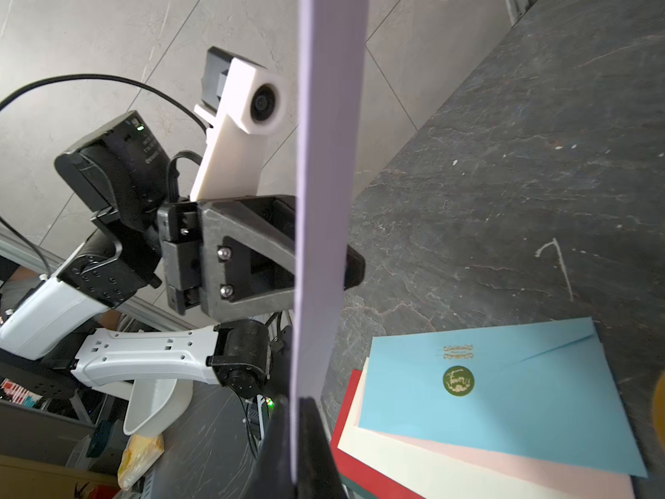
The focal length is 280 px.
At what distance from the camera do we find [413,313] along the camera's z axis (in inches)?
15.24

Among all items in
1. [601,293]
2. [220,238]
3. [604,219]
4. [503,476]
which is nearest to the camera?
[220,238]

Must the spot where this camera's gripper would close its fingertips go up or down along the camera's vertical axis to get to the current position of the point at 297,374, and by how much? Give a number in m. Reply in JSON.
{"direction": "up", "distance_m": 0.018}

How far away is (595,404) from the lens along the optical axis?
0.245 m

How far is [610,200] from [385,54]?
18.02 inches

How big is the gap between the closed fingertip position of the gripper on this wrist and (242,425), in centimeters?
47.1

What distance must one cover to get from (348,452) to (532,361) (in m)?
0.216

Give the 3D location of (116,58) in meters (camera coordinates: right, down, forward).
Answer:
(-0.368, -0.303, 0.434)

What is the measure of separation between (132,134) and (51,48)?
44.1 centimetres

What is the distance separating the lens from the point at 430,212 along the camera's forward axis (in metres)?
0.462

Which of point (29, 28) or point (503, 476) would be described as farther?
point (29, 28)

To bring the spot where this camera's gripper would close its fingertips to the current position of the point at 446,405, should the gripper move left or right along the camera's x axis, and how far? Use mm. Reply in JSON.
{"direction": "right", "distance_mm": 126}

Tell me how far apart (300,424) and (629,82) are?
512 millimetres

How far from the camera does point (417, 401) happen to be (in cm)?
32.2

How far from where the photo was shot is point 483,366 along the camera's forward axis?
30.5 cm

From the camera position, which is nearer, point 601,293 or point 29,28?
point 601,293

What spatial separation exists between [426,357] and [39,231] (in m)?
0.733

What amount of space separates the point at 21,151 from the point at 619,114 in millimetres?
880

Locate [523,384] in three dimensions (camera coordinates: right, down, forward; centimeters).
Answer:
(17.2, 11.5, 27.8)

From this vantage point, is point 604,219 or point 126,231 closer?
point 126,231

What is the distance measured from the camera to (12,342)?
272 millimetres

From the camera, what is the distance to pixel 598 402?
244 millimetres

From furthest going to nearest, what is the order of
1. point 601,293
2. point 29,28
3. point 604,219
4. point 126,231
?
point 29,28, point 604,219, point 601,293, point 126,231

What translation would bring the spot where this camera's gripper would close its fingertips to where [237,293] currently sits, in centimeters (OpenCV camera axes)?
(-4.2, -2.8, 5.5)

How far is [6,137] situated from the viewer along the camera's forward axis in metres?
0.419

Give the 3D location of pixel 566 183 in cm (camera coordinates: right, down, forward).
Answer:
(26.3, -7.0, 35.3)

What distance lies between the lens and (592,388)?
0.251 metres
